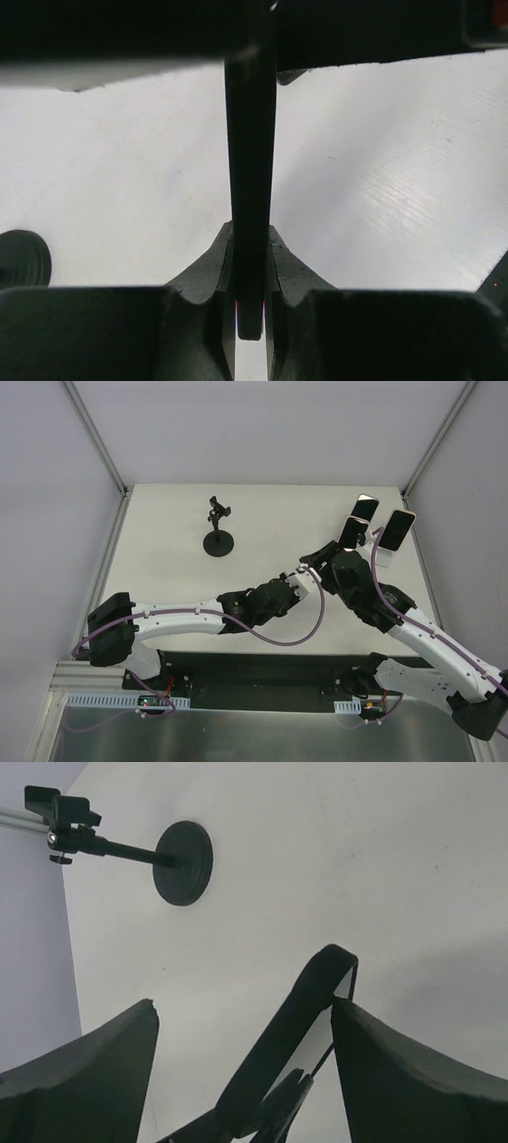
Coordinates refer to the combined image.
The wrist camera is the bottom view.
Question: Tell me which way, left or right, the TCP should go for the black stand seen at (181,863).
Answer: left

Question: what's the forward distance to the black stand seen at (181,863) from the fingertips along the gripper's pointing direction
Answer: 34.6 cm

